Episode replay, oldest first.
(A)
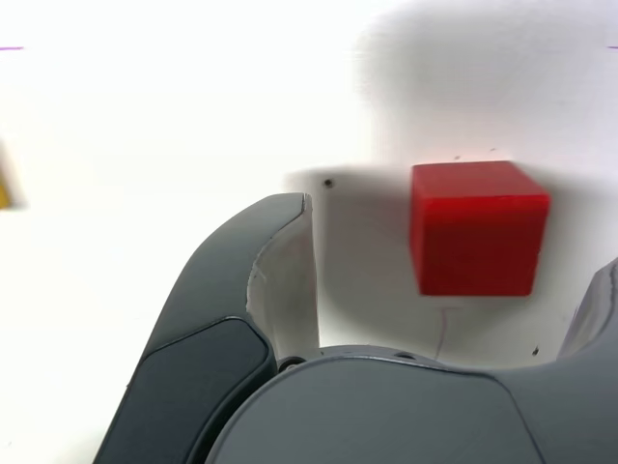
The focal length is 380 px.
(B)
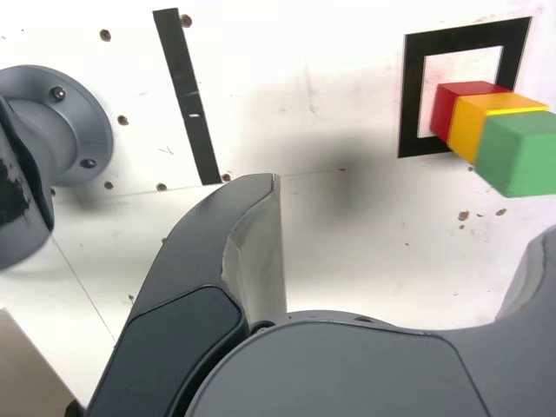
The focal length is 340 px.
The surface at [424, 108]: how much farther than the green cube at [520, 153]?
approx. 10.3 cm

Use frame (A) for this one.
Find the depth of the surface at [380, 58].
approx. 14.6 cm

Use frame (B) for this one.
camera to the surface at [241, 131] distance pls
approx. 30.4 cm

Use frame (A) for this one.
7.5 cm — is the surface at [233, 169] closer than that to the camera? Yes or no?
no

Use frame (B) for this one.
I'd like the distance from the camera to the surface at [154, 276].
approx. 8.0 cm

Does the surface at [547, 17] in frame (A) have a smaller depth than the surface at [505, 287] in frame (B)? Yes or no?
yes

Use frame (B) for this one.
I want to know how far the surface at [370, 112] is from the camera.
approx. 29.8 cm

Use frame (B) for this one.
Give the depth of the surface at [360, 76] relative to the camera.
approx. 28.1 cm

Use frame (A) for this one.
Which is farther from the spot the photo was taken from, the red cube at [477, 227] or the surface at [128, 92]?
the surface at [128, 92]

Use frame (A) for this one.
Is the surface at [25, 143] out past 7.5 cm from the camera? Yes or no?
yes

